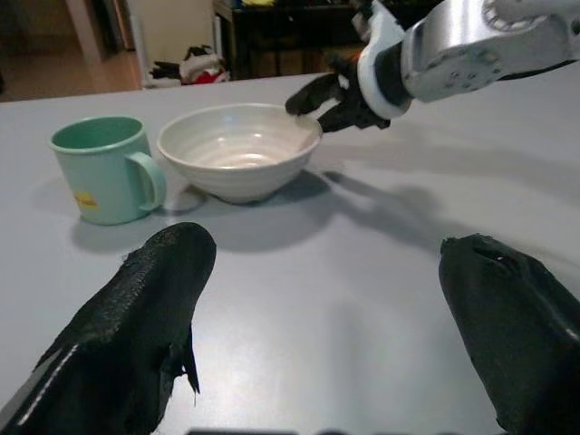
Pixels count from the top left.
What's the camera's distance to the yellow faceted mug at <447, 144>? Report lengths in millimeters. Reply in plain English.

I can't see the yellow faceted mug here.

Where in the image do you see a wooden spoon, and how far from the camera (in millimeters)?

I'd need a view that shows the wooden spoon, and this one doesn't.

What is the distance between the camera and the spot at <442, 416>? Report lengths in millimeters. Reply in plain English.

The spot at <442, 416> sits 200 millimeters from the camera.

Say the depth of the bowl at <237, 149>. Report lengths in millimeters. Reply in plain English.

The depth at the bowl at <237, 149> is 410 millimeters.

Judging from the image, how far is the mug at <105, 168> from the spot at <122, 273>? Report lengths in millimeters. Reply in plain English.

Taking depth into account, the mug at <105, 168> and the spot at <122, 273> are 266 millimeters apart.

